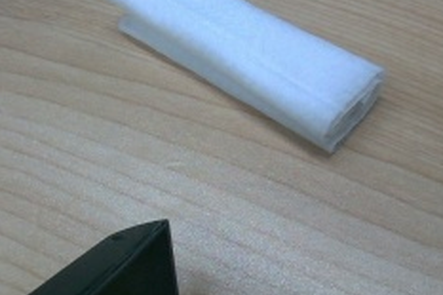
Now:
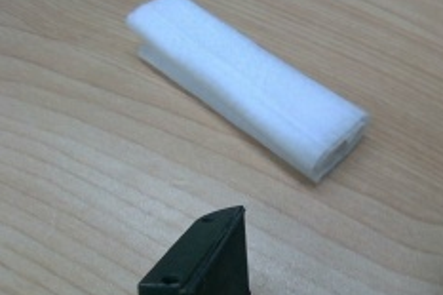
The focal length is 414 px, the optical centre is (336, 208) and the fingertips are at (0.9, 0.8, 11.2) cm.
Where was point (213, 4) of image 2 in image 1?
out of view
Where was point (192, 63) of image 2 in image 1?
[179, 28]
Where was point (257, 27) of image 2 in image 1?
out of view
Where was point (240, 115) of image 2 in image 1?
[237, 81]
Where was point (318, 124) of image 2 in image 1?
[327, 84]
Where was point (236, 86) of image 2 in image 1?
[230, 49]
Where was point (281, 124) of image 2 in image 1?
[284, 88]
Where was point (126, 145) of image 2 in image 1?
[112, 128]
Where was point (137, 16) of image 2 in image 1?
out of view
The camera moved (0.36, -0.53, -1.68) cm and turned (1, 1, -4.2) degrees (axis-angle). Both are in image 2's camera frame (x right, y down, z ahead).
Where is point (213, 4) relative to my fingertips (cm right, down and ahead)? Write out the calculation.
In image 1: out of view, so can't triangulate
Depth by eye ≈ 16.9 cm
Right of the camera = (x - centre x) × depth / focal length = (213 - 336) × 16.9 / 414 = -5.0 cm
Down from the camera = (y - centre y) × depth / focal length = (4 - 208) × 16.9 / 414 = -8.3 cm
Offset = (right, down, depth) - fingertips = (-5.0, -8.3, 16.9) - (0.9, 0.8, 11.2) = (-5.9, -9.1, 5.7) cm
If I closed now, would that point be between the fingertips? no
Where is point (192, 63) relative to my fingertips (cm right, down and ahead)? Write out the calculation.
In image 1: (179, 28)
Lens distortion: small
With the camera's turn undone = (179, 28) rotated by (-1, -1, 4.2) degrees = (185, 24)
Shift in y = 24 - 63 = -39 px
Pixels from centre = 24 - 208 = -184 px
Depth = (focal length × move down - pixels from centre × move ahead) / shift = (414 × (-0.53) - (-184) × (-1.68)) / (-39) = (-219.42 - 309.12) / (-39) = -528.54 / (-39) = 13.6 cm
Right of the camera = (x - centre x) × depth / focal length = (192 - 336) × 13.6 / 414 = -4.7 cm
Down from the camera = (y - centre y) × depth / focal length = (63 - 208) × 13.6 / 414 = -4.8 cm
Offset = (right, down, depth) - fingertips = (-4.7, -4.8, 13.6) - (0.9, 0.8, 11.2) = (-5.6, -5.6, 2.4) cm
If I closed now, would that point be between the fingertips? no
